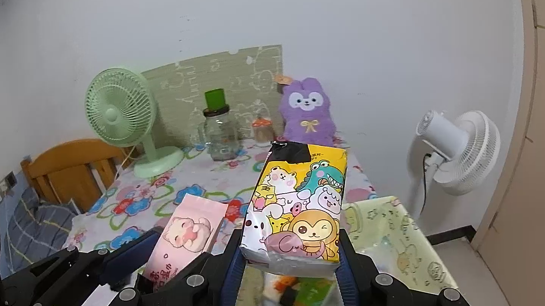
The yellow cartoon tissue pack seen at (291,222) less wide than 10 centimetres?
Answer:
yes
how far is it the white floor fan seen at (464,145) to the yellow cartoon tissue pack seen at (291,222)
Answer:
68.0 centimetres
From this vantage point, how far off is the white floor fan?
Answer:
53.8 centimetres
